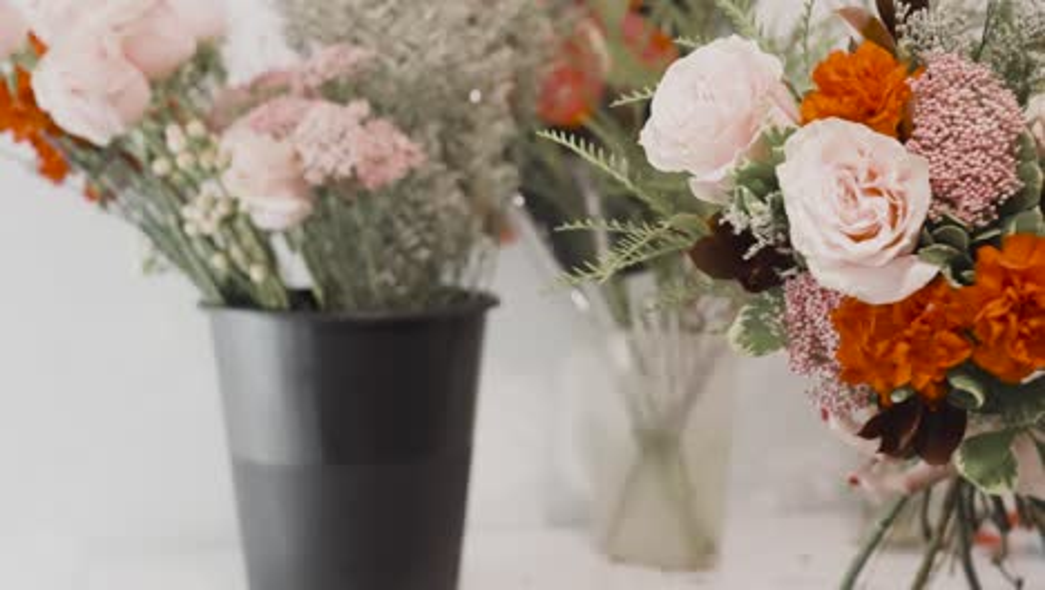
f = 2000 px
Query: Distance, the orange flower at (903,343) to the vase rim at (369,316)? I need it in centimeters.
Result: Approx. 38.9 cm
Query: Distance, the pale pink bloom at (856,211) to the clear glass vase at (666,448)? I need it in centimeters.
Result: Approx. 53.4 cm
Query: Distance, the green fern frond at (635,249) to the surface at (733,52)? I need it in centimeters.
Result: Approx. 11.3 cm
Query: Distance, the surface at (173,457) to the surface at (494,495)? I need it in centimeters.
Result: Approx. 25.5 cm
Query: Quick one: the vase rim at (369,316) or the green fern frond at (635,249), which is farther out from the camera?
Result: The vase rim
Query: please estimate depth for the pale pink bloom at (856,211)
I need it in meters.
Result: Approx. 0.932 m
